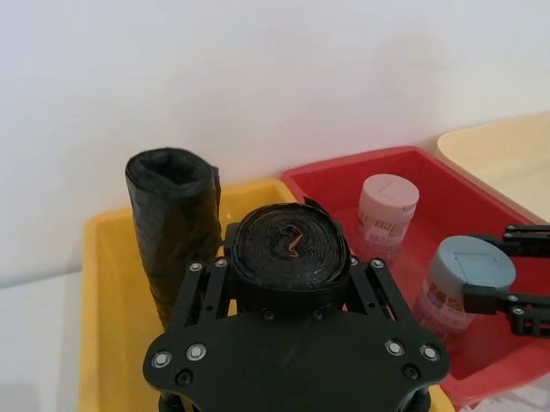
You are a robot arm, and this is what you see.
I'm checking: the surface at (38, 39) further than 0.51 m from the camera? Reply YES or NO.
NO.

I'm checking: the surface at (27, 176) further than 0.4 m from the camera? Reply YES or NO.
NO.

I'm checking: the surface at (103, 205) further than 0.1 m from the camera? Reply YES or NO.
YES.

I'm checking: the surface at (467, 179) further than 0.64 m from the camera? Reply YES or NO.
NO.

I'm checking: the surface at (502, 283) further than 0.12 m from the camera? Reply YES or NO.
YES.

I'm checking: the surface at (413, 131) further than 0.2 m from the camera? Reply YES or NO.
YES.

